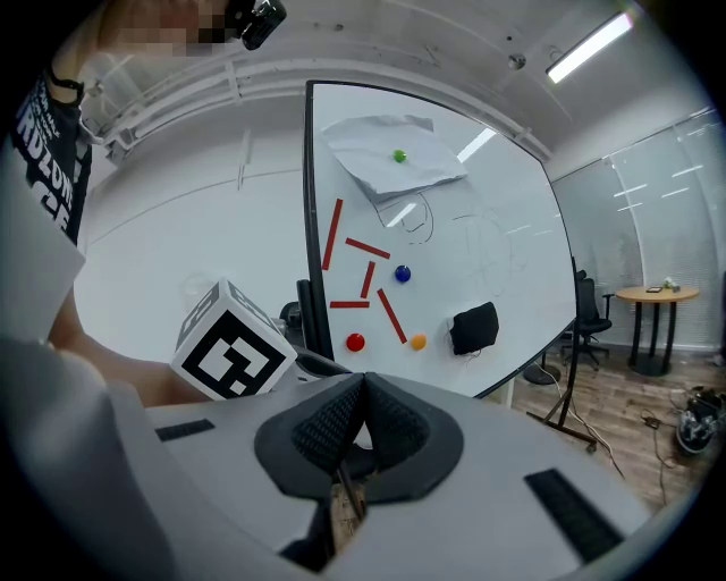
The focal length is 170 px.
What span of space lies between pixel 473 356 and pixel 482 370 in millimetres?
54

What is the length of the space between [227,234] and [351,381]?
4.694 ft

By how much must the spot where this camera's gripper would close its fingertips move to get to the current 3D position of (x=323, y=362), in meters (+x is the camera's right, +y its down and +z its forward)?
(-0.047, 0.044, 0.104)

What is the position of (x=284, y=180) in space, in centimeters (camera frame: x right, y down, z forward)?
(-63.1, -84.3, 113.8)

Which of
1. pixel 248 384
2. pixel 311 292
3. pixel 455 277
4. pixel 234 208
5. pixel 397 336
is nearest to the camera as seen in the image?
pixel 248 384

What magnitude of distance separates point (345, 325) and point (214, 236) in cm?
137.0

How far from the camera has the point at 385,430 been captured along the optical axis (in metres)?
0.078

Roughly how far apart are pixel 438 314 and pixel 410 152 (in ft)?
1.194

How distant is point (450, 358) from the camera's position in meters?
0.312

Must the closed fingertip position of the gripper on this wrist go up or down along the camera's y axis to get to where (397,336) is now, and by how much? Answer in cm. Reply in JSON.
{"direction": "down", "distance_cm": 3.1}

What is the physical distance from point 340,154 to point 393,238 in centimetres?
19.9

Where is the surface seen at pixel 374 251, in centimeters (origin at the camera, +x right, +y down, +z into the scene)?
(1.8, -6.4, 29.0)

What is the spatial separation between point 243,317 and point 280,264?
1128 millimetres

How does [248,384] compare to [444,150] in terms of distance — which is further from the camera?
[444,150]

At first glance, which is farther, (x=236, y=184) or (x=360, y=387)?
(x=236, y=184)

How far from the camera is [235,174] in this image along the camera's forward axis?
105.2 centimetres

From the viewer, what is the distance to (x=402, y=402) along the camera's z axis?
0.227 feet

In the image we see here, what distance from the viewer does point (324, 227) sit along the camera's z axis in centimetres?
27.3

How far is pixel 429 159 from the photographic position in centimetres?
33.3

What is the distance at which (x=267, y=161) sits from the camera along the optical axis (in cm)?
111.7

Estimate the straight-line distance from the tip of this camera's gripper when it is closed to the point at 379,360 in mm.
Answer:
189

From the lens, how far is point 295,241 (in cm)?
112.3

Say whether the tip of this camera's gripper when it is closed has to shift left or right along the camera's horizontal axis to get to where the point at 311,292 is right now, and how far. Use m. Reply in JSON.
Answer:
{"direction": "left", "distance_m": 0.076}

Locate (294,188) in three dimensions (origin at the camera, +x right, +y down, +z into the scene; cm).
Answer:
(-54.0, -76.5, 115.1)

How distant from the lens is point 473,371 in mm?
325

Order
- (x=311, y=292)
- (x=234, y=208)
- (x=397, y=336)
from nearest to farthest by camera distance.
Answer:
(x=311, y=292) < (x=397, y=336) < (x=234, y=208)

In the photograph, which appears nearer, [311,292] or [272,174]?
[311,292]
